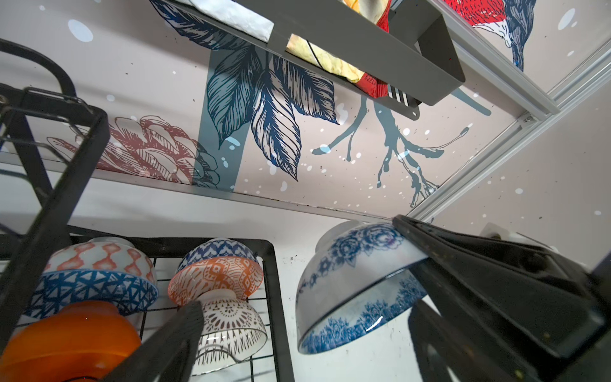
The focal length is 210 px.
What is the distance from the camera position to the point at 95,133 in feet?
0.47

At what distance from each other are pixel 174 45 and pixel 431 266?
0.39m

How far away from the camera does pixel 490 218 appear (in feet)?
1.74

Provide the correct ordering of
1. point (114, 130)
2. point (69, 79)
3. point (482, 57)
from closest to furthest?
1. point (69, 79)
2. point (482, 57)
3. point (114, 130)

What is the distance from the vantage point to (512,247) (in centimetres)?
11.6

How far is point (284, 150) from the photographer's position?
463 mm

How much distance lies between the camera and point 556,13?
35.2 centimetres

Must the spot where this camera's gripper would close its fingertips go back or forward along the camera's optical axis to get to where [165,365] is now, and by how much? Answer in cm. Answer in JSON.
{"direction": "back", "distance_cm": 2.4}

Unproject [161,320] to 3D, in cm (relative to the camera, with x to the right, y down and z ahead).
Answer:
(-18.1, 15.9, 27.2)

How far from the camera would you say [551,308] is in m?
0.08

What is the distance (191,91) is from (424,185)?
24.04 inches

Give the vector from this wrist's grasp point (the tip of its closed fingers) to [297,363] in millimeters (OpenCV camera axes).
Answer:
(-9, 200, 231)

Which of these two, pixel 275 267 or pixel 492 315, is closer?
pixel 492 315

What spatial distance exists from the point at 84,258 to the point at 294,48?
0.26 m

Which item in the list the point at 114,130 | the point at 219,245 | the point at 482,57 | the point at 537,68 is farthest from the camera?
the point at 537,68

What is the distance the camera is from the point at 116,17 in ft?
0.90

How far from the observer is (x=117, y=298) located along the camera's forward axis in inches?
8.90

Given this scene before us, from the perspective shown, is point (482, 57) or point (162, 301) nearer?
point (162, 301)

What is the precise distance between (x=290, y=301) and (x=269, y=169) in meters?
0.26

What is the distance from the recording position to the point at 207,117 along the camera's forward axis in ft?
1.26

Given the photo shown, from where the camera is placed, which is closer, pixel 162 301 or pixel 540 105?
pixel 162 301

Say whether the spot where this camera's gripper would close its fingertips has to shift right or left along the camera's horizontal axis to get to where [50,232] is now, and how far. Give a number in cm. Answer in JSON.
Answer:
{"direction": "left", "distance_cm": 12.3}

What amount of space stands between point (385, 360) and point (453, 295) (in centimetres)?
38.5

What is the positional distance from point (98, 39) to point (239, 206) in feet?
1.03

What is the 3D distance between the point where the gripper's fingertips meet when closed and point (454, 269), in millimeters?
73

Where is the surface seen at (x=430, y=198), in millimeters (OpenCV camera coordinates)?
(386, 35, 655)

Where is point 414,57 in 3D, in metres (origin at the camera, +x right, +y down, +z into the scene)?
(0.101, -0.110, 0.195)
